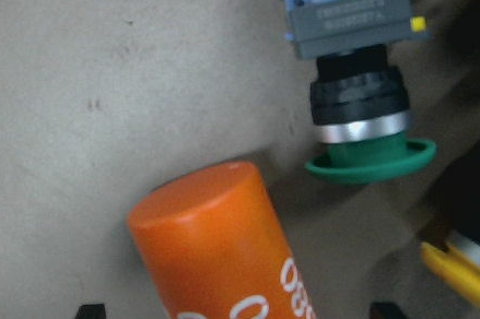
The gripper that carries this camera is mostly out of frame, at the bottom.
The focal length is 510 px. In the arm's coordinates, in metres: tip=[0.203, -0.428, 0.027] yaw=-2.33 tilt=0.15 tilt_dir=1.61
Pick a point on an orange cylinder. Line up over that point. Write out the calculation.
Orange cylinder: pixel (207, 233)
Where the gripper would land: (241, 315)
Gap right in the picture ≈ -0.010 m
Gap up in the picture ≈ 0.032 m
Picture right, in the arm's axes = (cos(yaw), sin(yaw)) = (cos(-2.33), sin(-2.33)) = (-0.688, -0.725)
Picture up, in the arm's axes = (-sin(yaw), cos(yaw)) = (0.725, -0.688)
Move = gap right × picture right + gap up × picture up = -0.010 × (-0.688, -0.725) + 0.032 × (0.725, -0.688) = (0.030, -0.015) m
Goal = tip + move = (0.203, -0.428) + (0.030, -0.015) = (0.233, -0.443) m
Length of the move = √(0.030² + (-0.015)²) = 0.034 m
Already lined up (within 0.02 m)? 0.034 ≥ 0.02, so no
